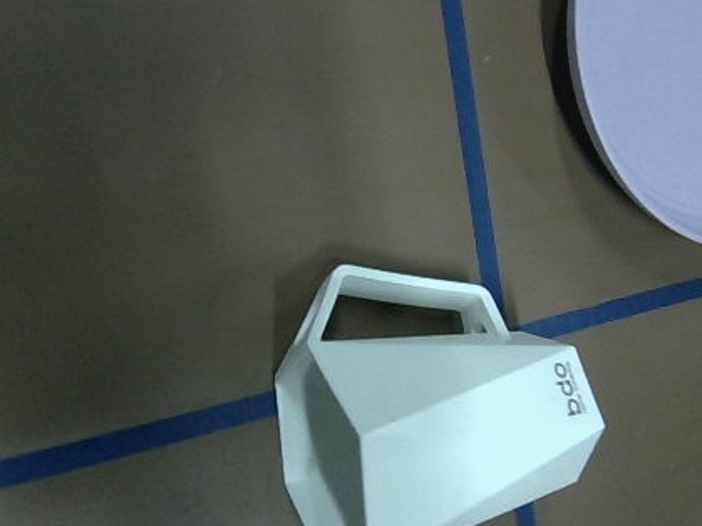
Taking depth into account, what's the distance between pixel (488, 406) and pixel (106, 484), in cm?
That's roughly 14.0 centimeters.
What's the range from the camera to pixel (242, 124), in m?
Depth: 0.295 meters.
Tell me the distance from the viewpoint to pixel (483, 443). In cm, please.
It's 25.9 centimeters away.
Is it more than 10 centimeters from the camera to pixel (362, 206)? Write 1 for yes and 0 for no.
1
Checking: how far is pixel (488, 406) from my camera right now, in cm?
About 26.2 centimeters.
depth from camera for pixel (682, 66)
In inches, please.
Roughly 14.4 inches from the viewpoint.
